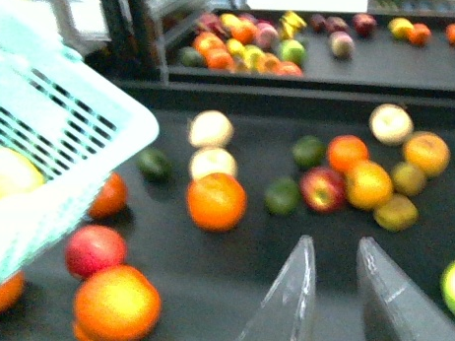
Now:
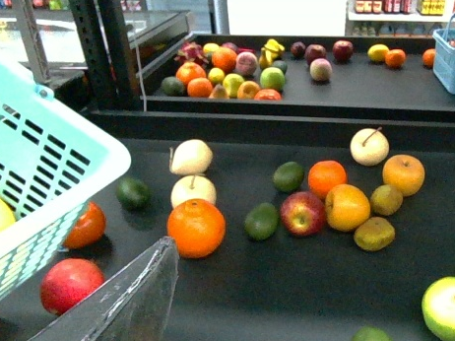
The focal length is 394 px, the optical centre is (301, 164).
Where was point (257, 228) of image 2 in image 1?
[278, 203]
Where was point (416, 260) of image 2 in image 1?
[438, 241]
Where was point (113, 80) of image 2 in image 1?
[135, 51]
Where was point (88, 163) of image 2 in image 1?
[114, 128]
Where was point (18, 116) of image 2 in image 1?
[46, 80]
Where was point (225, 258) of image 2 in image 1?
[245, 232]
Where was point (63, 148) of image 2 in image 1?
[90, 113]
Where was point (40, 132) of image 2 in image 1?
[68, 96]
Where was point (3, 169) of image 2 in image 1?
[32, 132]
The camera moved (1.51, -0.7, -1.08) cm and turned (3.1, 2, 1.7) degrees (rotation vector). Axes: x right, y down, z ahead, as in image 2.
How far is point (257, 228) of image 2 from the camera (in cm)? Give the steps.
Same point in image 1: (278, 203)
Lens distortion: small
Without the rotation = (278, 203) rotated by (-3.1, -2, -1.7) degrees = (265, 226)
Parallax in x = 265 - 257 = 8 px, too small to triangulate
Estimated depth ≈ 70.2 cm
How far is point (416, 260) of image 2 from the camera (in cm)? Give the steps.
Same point in image 1: (438, 241)
Lens distortion: small
Without the rotation = (438, 241) rotated by (-3.1, -2, -1.7) degrees = (427, 258)
Parallax in x = 427 - 416 = 11 px
Pixels from centre = 427 - 301 = 126 px
Depth = (focal length * move right - pixels from centre * move ahead) / parallax = (394 * 1.51 - 126 * (-1.08)) / 11 = (594.94 - (-136.08)) / 11 = 731.02 / 11 = 66.5 cm
